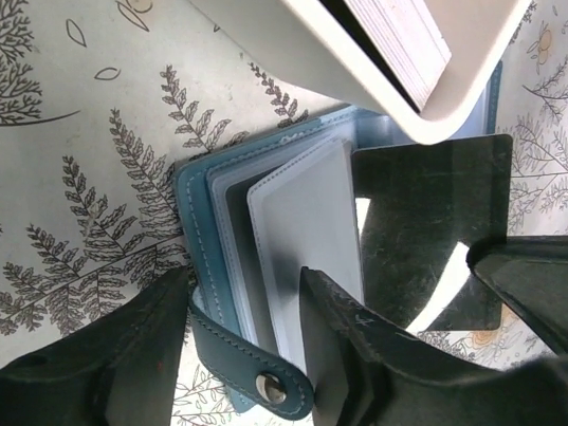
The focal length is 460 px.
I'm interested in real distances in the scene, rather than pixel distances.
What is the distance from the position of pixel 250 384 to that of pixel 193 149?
0.071 m

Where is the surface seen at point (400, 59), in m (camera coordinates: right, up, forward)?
(0.025, 0.034, 0.103)

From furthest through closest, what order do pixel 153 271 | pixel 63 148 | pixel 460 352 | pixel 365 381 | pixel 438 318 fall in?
pixel 460 352 > pixel 438 318 > pixel 153 271 > pixel 63 148 > pixel 365 381

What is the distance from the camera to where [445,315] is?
19.1cm

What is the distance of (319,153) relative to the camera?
0.509ft

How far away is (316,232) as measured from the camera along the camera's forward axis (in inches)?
6.27

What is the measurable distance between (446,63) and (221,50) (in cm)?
6.4

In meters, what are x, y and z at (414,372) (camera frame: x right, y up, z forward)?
(0.019, -0.024, 0.069)

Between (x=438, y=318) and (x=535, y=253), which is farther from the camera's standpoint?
(x=438, y=318)

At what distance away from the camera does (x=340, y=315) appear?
0.326 ft

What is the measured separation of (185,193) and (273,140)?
0.035m

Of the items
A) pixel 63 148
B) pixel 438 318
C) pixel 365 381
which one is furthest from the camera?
pixel 438 318

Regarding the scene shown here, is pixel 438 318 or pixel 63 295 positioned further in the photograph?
pixel 438 318

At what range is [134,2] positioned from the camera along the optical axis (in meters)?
0.117

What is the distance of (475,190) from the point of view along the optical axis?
166 mm

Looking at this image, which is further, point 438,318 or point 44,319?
point 438,318

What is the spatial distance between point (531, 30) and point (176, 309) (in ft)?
0.722

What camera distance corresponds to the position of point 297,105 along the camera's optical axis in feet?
0.520

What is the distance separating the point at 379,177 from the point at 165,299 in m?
0.095

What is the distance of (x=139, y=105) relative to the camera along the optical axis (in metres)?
0.126

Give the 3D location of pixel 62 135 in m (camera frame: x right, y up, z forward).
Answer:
(-0.058, 0.020, 0.116)

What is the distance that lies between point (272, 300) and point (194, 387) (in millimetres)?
49

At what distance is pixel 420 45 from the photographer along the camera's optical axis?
0.346 feet
